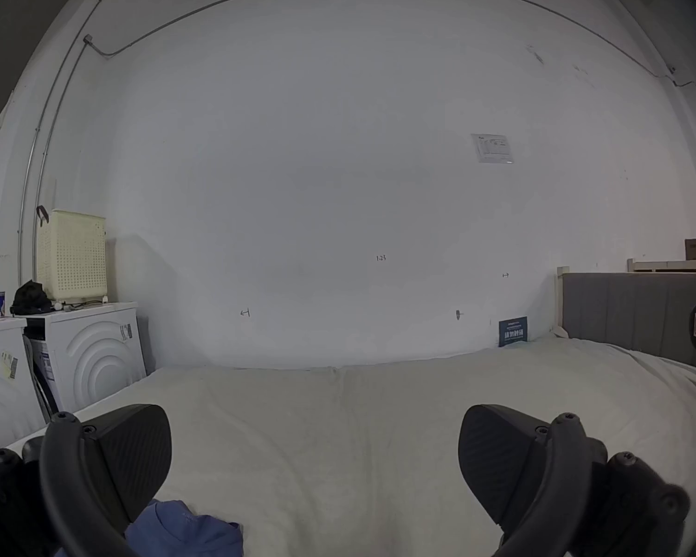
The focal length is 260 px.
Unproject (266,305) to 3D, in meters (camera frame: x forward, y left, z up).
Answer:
(1.168, 0.372, -0.126)

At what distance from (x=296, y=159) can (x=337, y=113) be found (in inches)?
12.67

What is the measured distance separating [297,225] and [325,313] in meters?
0.418

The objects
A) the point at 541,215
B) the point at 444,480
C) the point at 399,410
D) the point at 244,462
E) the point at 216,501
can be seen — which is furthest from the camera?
the point at 541,215

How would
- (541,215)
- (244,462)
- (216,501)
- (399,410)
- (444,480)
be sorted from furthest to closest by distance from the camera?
1. (541,215)
2. (399,410)
3. (244,462)
4. (444,480)
5. (216,501)

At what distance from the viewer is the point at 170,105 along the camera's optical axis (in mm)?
1156

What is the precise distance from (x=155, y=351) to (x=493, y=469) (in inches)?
63.85

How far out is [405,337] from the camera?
1.161 metres

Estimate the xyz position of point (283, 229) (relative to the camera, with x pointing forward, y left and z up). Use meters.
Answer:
(1.166, 0.290, 0.227)

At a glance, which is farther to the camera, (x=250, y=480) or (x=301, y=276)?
(x=301, y=276)

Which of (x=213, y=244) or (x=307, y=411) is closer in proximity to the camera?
(x=307, y=411)

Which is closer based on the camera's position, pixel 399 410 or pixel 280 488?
pixel 280 488

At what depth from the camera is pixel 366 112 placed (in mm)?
1154

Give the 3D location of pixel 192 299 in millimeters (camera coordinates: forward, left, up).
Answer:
(1174, 781, -106)

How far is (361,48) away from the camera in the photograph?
45.04 inches

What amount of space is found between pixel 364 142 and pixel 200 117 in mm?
942

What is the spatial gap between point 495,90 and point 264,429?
75.78 inches

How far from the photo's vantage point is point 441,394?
0.749 meters

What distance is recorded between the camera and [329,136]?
3.798 ft

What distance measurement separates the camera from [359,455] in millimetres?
492

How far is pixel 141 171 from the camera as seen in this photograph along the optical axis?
1.168 meters

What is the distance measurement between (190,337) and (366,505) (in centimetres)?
118.8

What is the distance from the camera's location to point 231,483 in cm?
37.7
